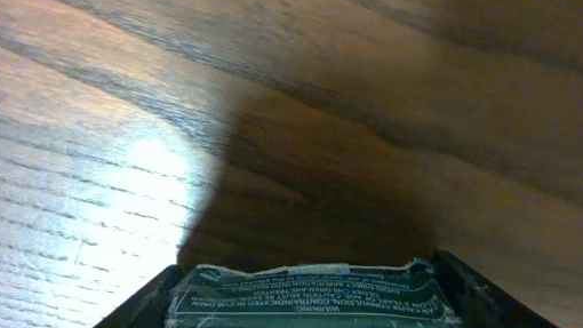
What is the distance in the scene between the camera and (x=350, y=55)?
3.29 inches

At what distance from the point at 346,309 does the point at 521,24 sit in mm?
73

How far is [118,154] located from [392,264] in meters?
0.075

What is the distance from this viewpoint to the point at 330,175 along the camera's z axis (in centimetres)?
9.1

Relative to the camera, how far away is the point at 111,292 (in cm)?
10.1

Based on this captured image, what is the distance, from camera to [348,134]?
0.088 m

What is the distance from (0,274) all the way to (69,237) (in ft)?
0.075

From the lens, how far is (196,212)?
3.73 inches

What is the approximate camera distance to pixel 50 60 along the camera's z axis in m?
0.086

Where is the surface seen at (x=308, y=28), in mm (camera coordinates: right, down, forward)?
(4, -30, 82)

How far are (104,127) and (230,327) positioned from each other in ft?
0.181

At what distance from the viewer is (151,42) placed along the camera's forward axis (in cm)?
8.4

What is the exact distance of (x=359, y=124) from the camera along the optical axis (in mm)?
88

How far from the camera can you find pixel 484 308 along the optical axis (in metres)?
0.066

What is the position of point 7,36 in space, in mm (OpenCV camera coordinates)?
(-65, -29, 85)

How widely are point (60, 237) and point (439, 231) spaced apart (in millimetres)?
98

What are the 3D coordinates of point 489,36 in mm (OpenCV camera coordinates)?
(45, -29, 81)

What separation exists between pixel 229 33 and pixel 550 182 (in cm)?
8.5
